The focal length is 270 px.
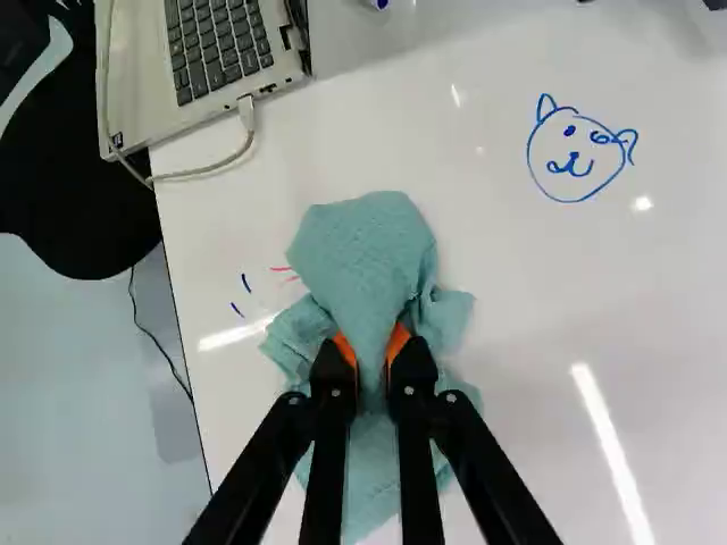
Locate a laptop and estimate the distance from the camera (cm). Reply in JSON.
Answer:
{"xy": [220, 51], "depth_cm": 25.8}

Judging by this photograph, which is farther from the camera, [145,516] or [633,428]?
[145,516]

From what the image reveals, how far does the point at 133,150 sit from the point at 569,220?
40.1 cm

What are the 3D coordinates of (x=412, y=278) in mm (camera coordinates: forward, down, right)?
(181, -3, 26)

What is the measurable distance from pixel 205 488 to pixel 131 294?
0.843 meters

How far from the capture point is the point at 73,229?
1.675ft

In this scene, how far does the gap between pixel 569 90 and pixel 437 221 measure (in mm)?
154

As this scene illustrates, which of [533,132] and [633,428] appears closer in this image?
[633,428]

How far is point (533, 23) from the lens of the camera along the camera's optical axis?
0.757ft

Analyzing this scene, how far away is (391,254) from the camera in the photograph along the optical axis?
0.179 meters

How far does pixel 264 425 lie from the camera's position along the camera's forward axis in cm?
11.2

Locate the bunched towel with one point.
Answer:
(367, 254)

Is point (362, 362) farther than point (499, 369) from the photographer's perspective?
No

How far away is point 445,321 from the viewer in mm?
191

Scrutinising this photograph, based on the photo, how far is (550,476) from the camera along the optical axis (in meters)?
0.183

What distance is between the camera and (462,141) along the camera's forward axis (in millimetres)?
225

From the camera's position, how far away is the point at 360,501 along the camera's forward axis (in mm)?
166

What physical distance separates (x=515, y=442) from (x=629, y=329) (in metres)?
0.113

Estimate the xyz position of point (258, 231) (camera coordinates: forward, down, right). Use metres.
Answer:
(0.239, -0.046, -0.102)
